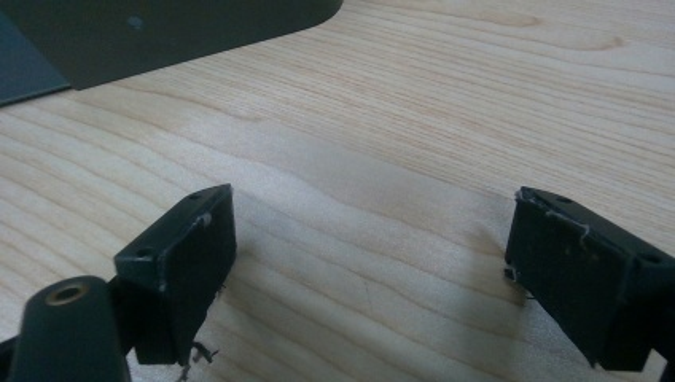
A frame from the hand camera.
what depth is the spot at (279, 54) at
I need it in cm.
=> 14.0
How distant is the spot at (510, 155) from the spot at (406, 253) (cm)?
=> 5.2
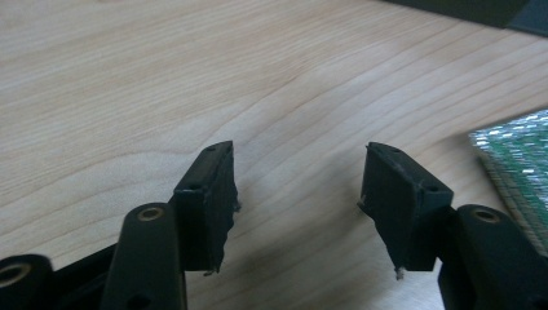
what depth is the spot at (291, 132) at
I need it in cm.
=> 12.8
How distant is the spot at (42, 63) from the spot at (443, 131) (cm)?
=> 20.5
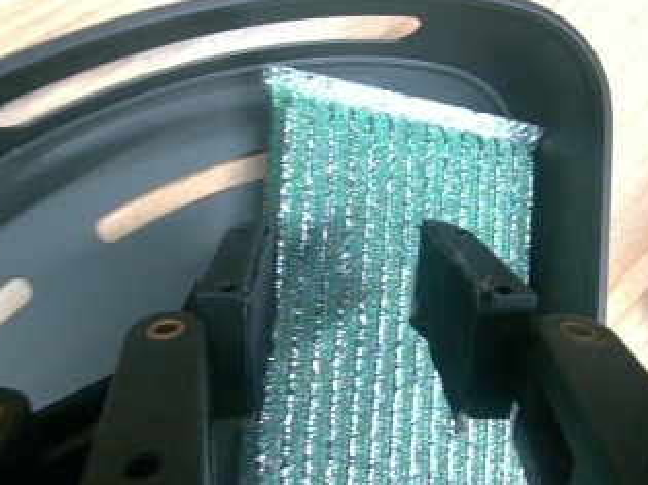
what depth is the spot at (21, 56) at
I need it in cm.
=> 8.1
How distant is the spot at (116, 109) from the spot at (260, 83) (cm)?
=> 4.3
